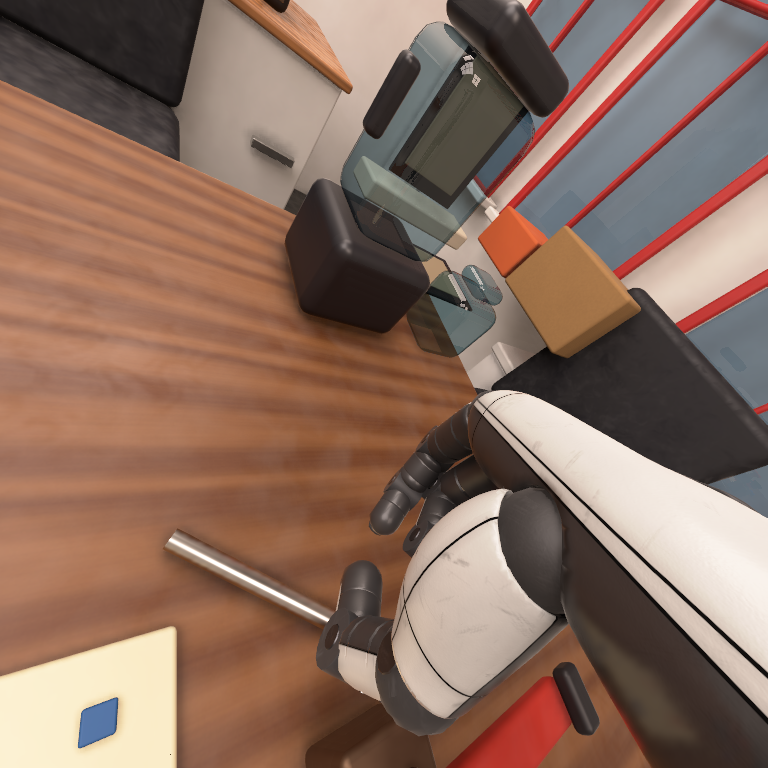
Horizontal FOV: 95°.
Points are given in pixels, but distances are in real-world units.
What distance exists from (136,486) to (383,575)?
0.234 m

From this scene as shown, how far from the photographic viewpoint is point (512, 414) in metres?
0.132

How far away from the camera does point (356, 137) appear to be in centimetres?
224.4

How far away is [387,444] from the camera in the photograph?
17.82 inches

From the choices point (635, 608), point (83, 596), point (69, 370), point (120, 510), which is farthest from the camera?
point (69, 370)

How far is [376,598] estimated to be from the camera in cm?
17.0

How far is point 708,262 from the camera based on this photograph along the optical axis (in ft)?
3.523

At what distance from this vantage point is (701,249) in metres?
1.090

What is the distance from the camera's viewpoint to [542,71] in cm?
33.3

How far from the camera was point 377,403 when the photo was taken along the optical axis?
0.486 meters

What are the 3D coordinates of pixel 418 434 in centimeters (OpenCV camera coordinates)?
(5.0, 7.3, 50.2)

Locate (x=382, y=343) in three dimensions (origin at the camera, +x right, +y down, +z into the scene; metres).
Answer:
(-0.002, -0.067, 0.578)

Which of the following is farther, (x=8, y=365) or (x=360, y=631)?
(x=8, y=365)

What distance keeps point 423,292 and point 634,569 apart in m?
0.480

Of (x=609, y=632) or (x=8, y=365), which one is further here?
(x=8, y=365)

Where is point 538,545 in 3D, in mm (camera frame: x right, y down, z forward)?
(39, 40, 87)

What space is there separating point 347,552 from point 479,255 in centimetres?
169.9

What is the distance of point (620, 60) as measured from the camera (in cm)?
133.3

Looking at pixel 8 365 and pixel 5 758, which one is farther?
pixel 8 365

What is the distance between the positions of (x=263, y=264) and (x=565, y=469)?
508 mm

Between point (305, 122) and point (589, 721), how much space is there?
1.543 metres

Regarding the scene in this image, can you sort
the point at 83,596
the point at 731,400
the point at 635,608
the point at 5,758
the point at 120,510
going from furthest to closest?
the point at 731,400
the point at 120,510
the point at 83,596
the point at 5,758
the point at 635,608

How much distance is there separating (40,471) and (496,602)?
0.991 feet
